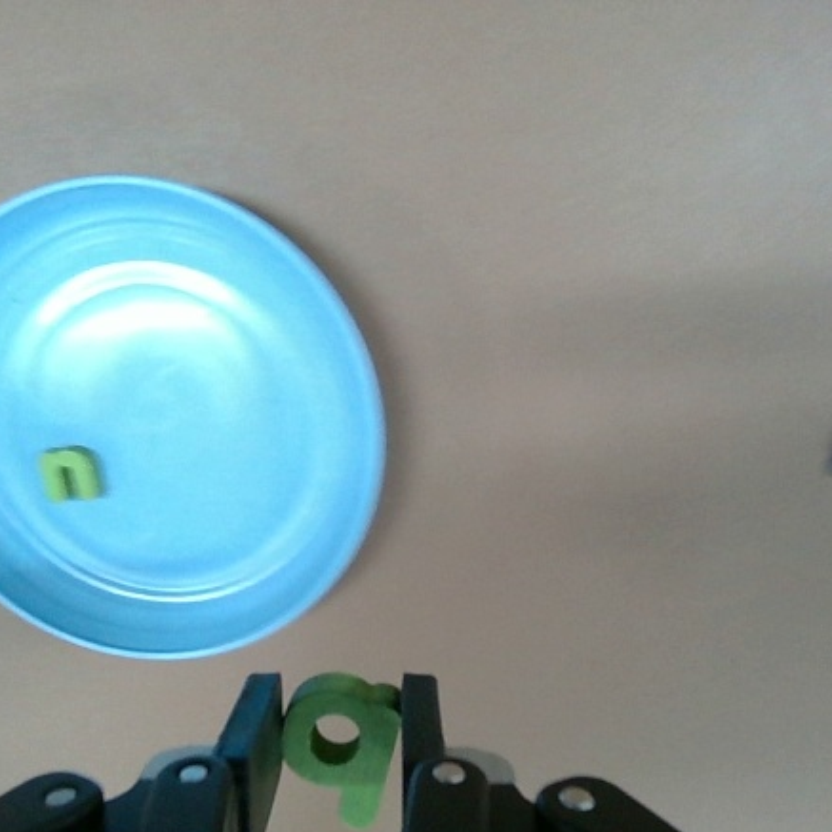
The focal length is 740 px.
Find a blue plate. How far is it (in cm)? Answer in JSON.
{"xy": [139, 410], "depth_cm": 31.5}
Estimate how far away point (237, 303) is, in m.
0.300
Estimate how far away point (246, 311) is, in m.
0.301
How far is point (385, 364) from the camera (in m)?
0.311
